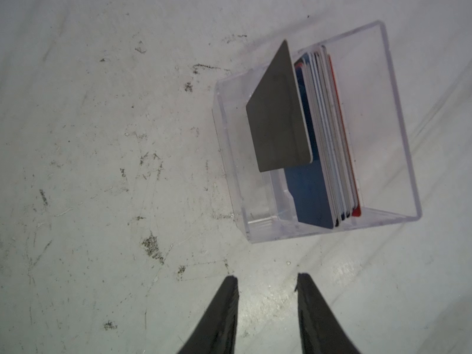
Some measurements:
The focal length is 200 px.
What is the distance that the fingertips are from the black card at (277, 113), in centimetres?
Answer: approx. 8.3 centimetres
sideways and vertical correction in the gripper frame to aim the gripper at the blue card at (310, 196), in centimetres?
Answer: right by 2.6 centimetres, up by 2.4 centimetres
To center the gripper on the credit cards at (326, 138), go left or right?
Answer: right
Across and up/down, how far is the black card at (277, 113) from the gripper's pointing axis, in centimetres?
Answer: right by 0.6 centimetres, up by 6.6 centimetres
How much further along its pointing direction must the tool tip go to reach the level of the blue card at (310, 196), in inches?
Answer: approx. 1.5 inches
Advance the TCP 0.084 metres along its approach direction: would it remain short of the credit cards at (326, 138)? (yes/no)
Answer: no
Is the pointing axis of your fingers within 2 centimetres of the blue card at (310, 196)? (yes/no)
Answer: no
